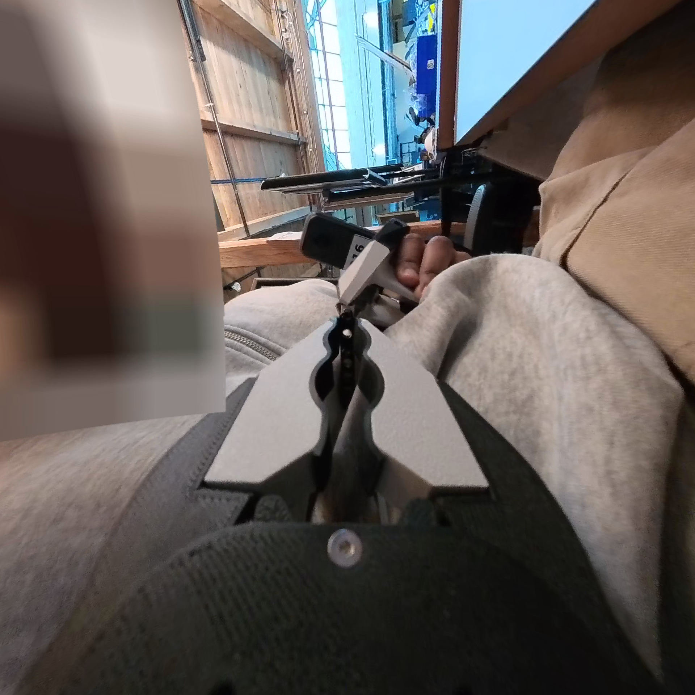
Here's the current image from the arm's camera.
Tell me the distance from the viewpoint to the spot at (634, 398).
=> 8.0 centimeters.
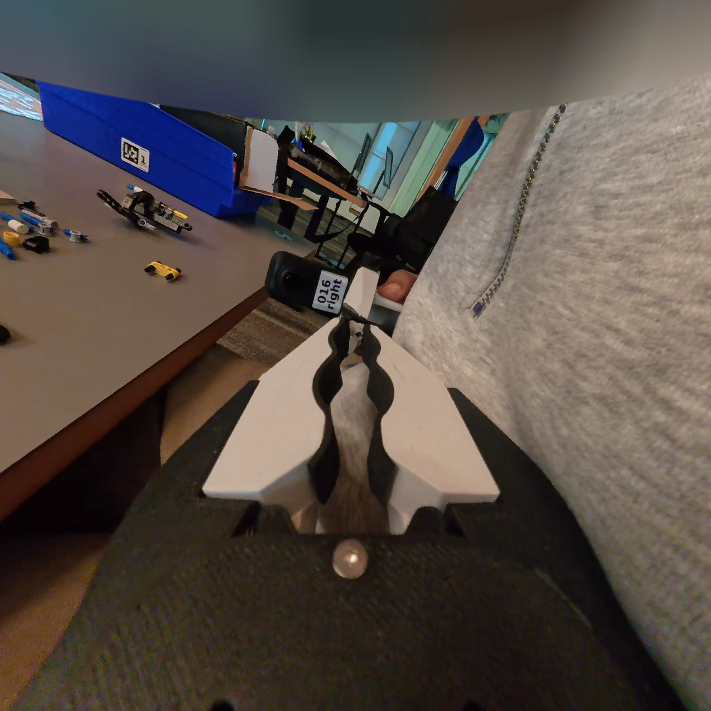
Tell me the distance from the viewpoint to the spot at (407, 224).
=> 240.0 centimeters.
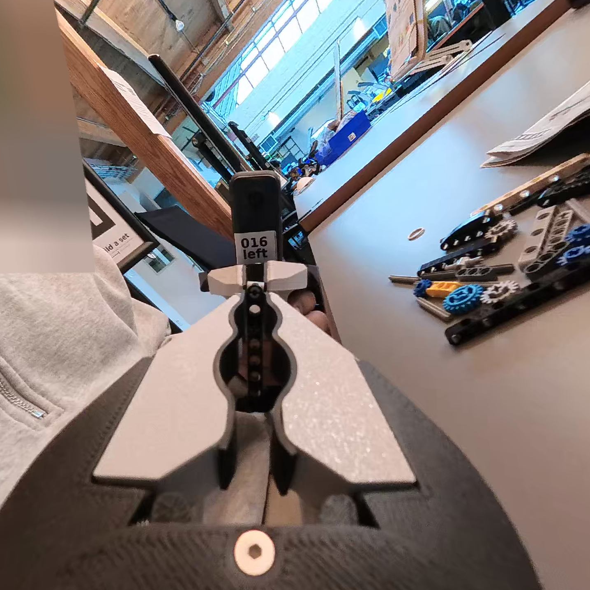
Tell me the distance from the viewpoint to the spot at (503, 78).
=> 64.4 centimeters.
